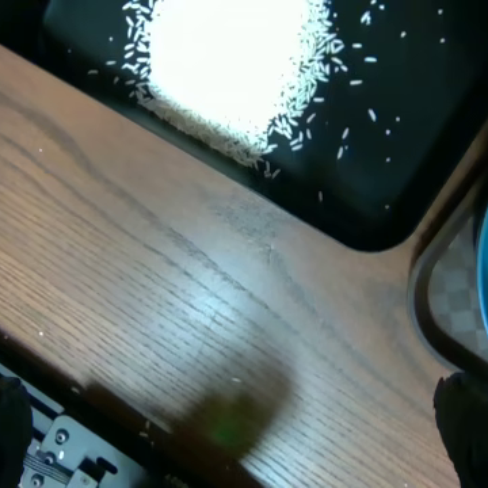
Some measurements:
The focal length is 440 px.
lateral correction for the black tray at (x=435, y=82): right
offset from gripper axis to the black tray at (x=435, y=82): 11.4 cm right, 4.7 cm up
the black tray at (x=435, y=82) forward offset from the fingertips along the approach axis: 18.7 cm
